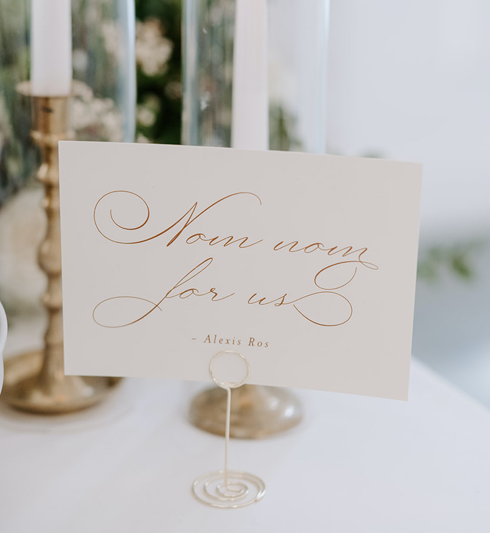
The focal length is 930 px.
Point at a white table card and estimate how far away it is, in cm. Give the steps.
Pixel: (238, 264)
Edge pixels: (62, 246), (413, 284)
Span in the image = sqrt((413 - 62)^2 + (284 - 246)^2) = 353 px
Real span ≈ 17.3 cm
Distance = focal length * real span / span in the image = 930 * 17.3 / 353 = 45.6 cm
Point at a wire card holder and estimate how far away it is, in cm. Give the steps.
Pixel: (226, 478)
Edge pixels: (228, 350), (228, 508)
Span in the image = 508 - 350 = 158 px
Real span ≈ 8.3 cm
Distance = focal length * real span / span in the image = 930 * 8.3 / 158 = 48.9 cm
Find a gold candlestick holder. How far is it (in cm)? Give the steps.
Pixel: (246, 411)
Edge pixels: (190, 411), (301, 410)
Span in the image = sqrt((301 - 190)^2 + (411 - 410)^2) = 111 px
Real span ≈ 6.6 cm
Distance = focal length * real span / span in the image = 930 * 6.6 / 111 = 55.3 cm
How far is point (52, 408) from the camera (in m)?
0.55
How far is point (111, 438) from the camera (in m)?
0.53
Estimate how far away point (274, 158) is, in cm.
44.2
